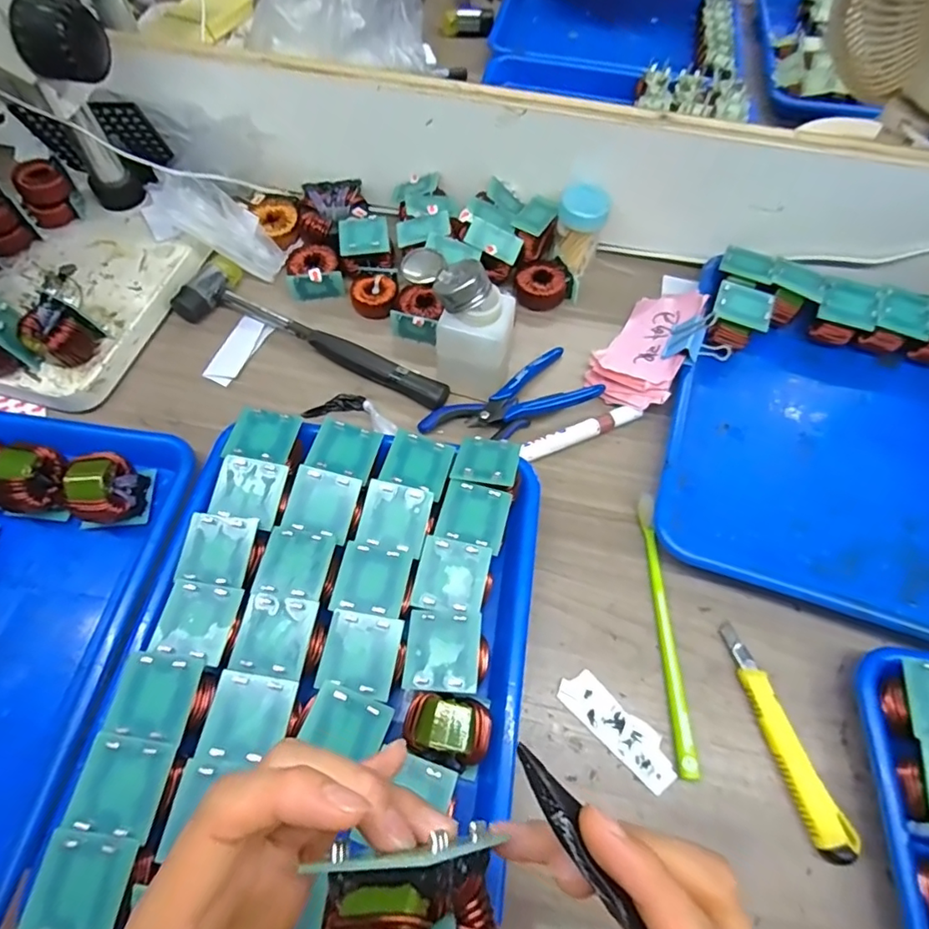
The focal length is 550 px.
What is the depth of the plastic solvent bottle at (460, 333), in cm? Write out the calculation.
Opposite edges: (430, 249), (483, 399)
Real size across the view ≈ 12.6 cm
Size in pixels = √((483 − 430)² + (399 − 249)²) = 159 px
Distance from the camera = focal length × real size / size in pixels = 550 × 12.6 / 159 = 43.6 cm
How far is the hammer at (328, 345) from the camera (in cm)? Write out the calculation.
Opposite edges: (200, 270), (441, 406)
Real size across the view ≈ 24.7 cm
Size in pixels = √((441 − 200)² + (406 − 270)²) = 277 px
Distance from the camera = focal length × real size / size in pixels = 550 × 24.7 / 277 = 49.0 cm
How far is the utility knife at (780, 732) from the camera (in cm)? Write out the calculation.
Opposite edges: (719, 630), (853, 863)
Real size across the view ≈ 17.2 cm
Size in pixels = √((853 − 719)² + (863 − 630)²) = 269 px
Distance from the camera = focal length × real size / size in pixels = 550 × 17.2 / 269 = 35.2 cm
